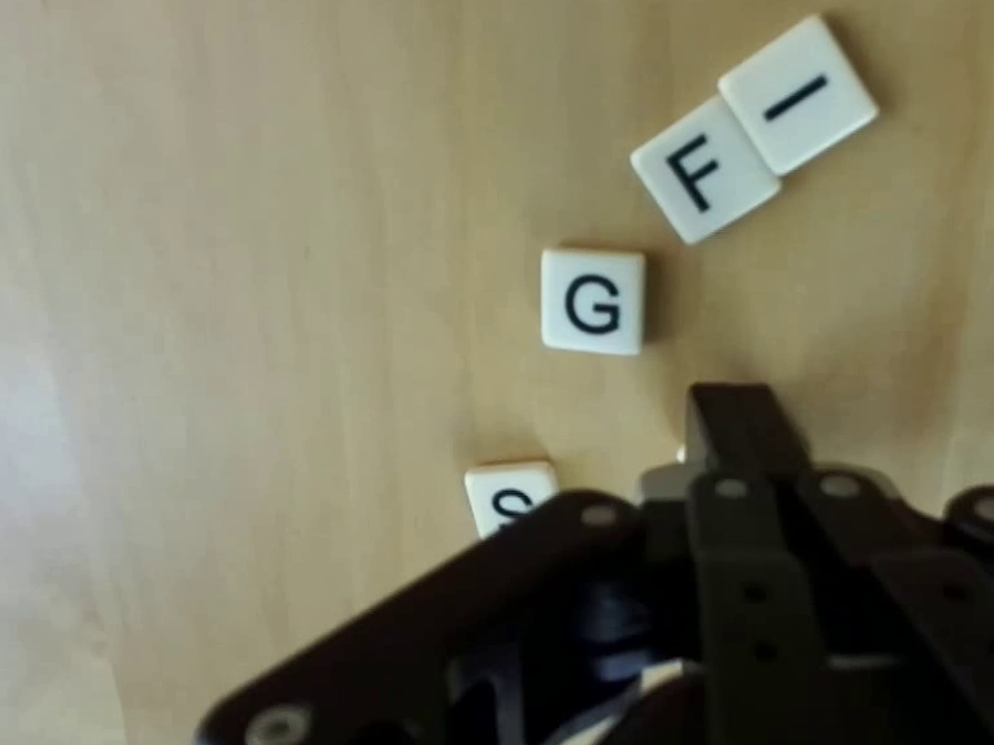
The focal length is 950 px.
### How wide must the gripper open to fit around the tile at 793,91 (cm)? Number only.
1.8

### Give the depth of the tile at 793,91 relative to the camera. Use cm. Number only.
14.8

